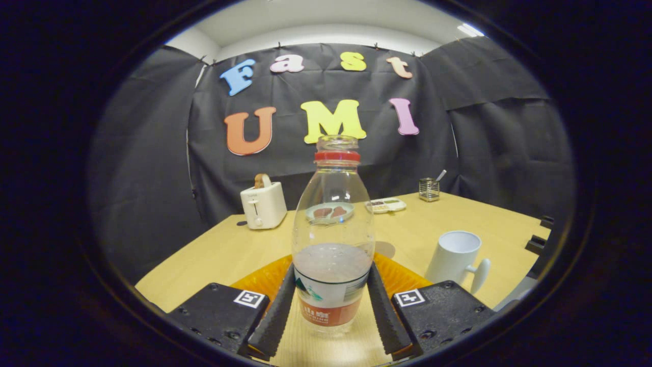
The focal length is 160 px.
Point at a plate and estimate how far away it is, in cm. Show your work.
Pixel: (327, 219)
Endpoints: (305, 213), (353, 213)
Size in pixels = 353 - 305 = 48 px
Actual size ~ 2.9 cm
Distance from the camera = focal length * actual size / size in pixels = 160 * 2.9 / 48 = 9.7 cm
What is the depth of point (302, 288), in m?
0.096
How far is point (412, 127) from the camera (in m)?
0.878
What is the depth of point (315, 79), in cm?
81.1
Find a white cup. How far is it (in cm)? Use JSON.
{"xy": [458, 245], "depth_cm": 17.8}
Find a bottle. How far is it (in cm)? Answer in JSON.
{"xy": [333, 243], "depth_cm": 9.3}
